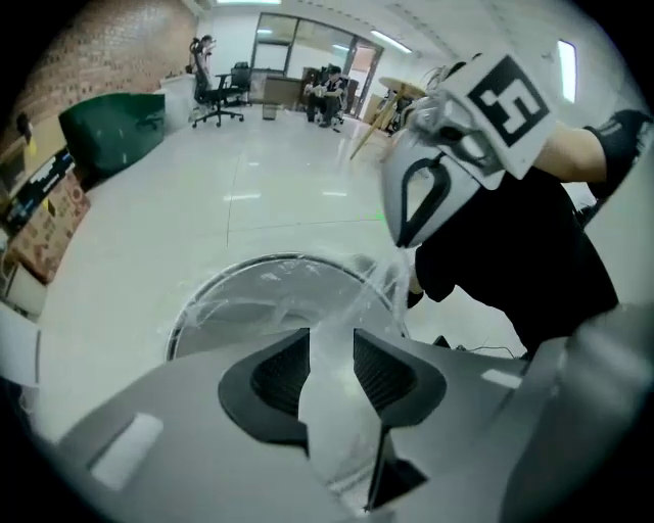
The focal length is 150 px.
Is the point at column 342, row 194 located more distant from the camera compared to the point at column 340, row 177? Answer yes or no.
no
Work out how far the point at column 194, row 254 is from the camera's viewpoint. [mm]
approx. 435 mm
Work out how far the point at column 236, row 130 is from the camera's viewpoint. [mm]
approx. 1245 mm
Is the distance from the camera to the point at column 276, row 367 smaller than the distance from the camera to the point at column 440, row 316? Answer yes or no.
yes
